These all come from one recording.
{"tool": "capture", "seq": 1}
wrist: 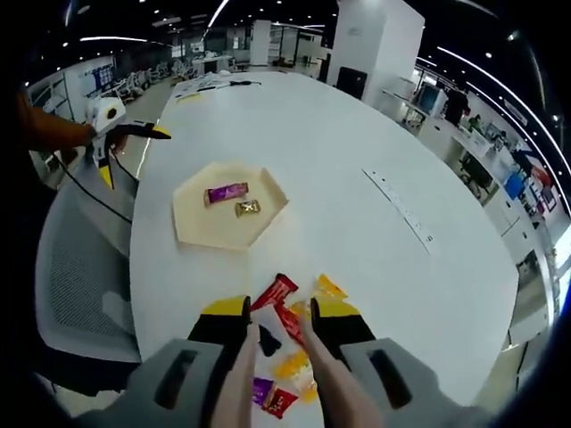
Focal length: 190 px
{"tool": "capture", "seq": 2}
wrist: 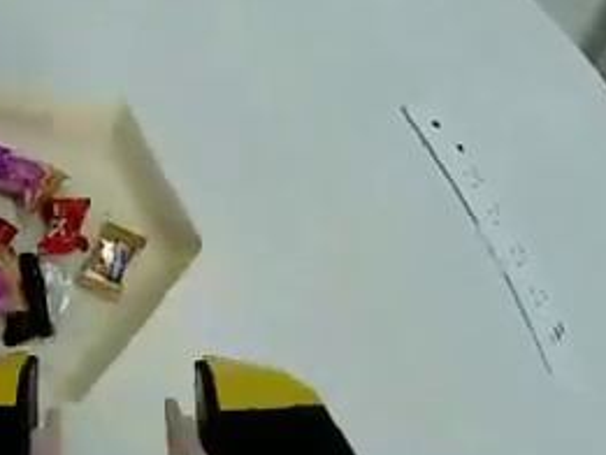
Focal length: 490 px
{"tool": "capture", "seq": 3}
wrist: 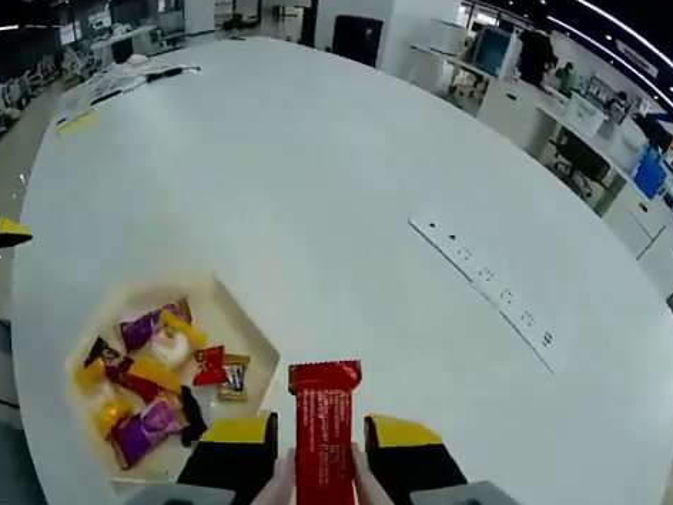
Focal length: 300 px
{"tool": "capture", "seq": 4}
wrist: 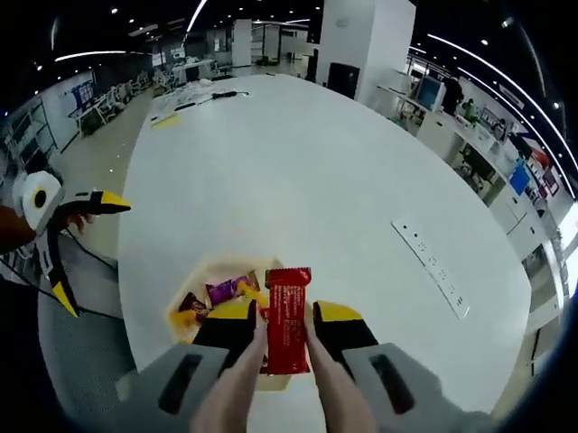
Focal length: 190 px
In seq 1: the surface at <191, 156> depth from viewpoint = 448 mm
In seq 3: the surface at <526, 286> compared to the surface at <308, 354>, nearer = The surface at <308, 354>
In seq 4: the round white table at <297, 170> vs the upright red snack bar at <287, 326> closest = The upright red snack bar
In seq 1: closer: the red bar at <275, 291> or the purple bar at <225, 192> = The red bar
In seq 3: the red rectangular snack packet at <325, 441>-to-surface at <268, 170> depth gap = 359 mm
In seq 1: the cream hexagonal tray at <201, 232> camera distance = 305 mm
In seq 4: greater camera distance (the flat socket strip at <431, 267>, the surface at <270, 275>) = The flat socket strip at <431, 267>
